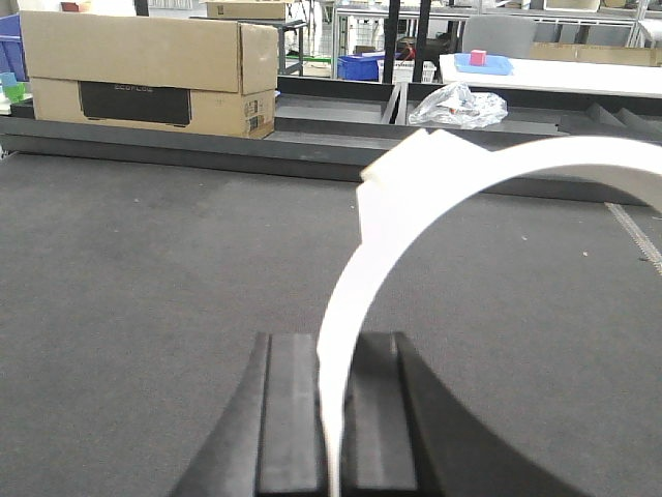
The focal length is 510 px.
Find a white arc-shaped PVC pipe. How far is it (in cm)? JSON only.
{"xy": [417, 181], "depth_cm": 12.1}
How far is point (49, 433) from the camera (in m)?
0.517
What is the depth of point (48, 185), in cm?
104.3
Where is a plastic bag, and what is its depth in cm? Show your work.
Position in the image: (451, 104)
Endpoints: (422, 101), (506, 108)
Apparent size = √((506 − 422)² + (108 − 101)²) = 84 px
Real size ≈ 26.9 cm
Depth = focal length × real size ÷ apparent size = 510 × 26.9 ÷ 84 = 163.3 cm
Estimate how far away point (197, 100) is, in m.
1.053
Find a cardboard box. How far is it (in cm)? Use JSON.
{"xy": [201, 77], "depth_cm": 102.5}
